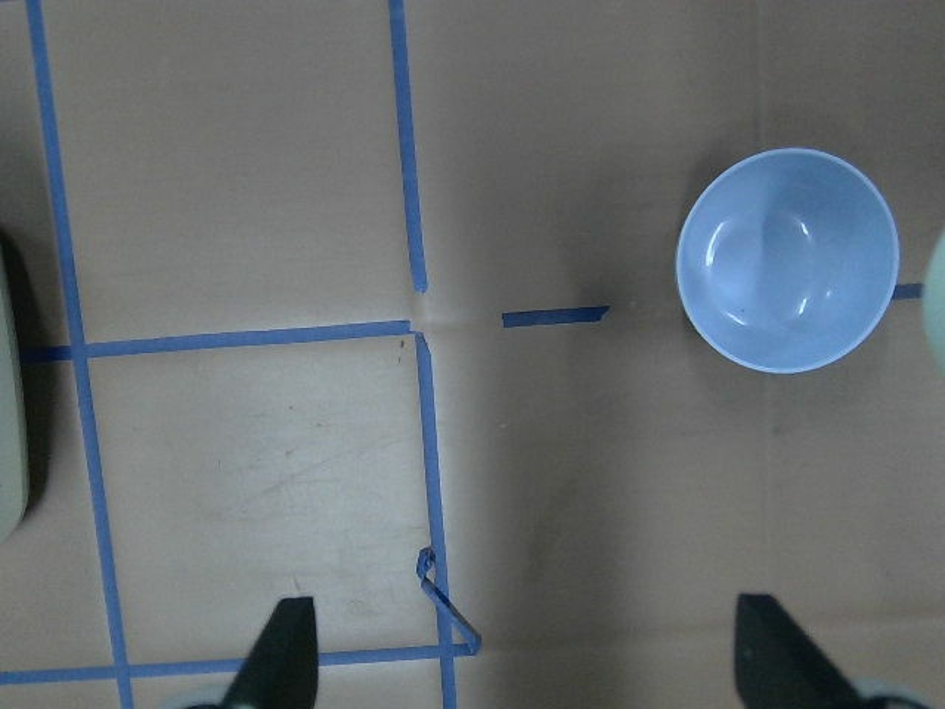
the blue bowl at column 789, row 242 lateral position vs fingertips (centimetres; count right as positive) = 19.7
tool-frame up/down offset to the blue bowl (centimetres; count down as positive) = -10.2
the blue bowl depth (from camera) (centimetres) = 45.8
